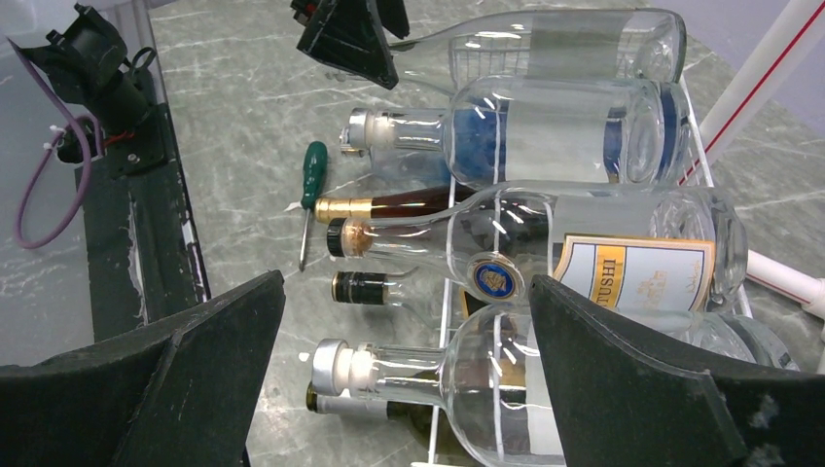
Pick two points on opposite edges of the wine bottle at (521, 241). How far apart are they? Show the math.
Real size: about 25.5 cm
Edge pixels: (327, 234), (746, 250)
Size in pixels = sqrt((746 - 327)^2 + (250 - 234)^2) = 419 px
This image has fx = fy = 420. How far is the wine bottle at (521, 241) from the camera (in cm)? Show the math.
Depth = focal length * real size / size in pixels = 420 * 25.5 / 419 = 25.6 cm
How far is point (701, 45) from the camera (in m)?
0.575
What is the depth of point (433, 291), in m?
0.413
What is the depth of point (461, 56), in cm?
40.3
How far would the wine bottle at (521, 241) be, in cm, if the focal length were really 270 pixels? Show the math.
Depth = focal length * real size / size in pixels = 270 * 25.5 / 419 = 16.4 cm
